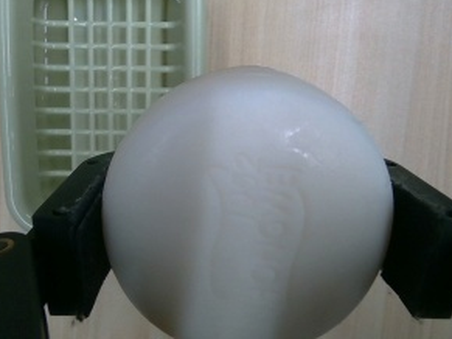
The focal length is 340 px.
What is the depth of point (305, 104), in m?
0.069
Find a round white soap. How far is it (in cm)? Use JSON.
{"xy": [249, 187], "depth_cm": 6.6}
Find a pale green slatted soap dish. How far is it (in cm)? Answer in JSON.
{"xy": [100, 27], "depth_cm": 15.3}
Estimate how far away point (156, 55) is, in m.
0.153
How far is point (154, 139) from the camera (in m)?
0.069
